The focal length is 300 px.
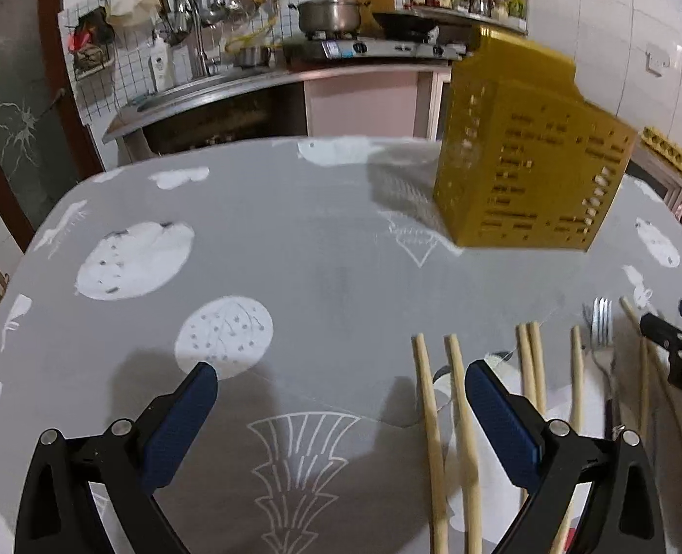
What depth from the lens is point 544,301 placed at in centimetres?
17.9

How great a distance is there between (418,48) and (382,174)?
1.11 metres

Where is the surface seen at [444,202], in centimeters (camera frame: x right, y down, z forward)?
(8.7, -6.3, 23.9)

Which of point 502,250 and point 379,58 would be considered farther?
point 379,58

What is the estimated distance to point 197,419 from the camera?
87mm

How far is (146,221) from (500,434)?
304 mm

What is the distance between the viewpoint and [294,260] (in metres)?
0.21

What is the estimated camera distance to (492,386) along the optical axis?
0.285ft

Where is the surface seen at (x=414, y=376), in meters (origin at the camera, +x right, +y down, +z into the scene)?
(0.039, 0.052, 0.150)

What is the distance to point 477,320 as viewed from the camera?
0.564ft

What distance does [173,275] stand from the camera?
0.20m

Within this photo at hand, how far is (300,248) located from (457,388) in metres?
0.14

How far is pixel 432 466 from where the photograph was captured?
115 millimetres

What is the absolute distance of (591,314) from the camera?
0.17m

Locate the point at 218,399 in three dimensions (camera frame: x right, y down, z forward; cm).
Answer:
(-6.4, 6.4, 13.9)

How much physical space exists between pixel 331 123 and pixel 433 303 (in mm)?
980

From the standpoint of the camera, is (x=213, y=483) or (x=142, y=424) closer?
(x=142, y=424)

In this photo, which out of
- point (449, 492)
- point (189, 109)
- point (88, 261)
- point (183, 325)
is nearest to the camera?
point (449, 492)

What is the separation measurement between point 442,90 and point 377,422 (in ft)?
4.50

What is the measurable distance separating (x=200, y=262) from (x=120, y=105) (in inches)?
51.25

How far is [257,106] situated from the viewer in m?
0.85

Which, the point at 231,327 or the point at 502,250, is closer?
the point at 231,327

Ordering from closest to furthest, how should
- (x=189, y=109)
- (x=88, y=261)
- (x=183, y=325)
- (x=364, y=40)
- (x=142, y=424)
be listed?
(x=142, y=424) → (x=183, y=325) → (x=88, y=261) → (x=189, y=109) → (x=364, y=40)
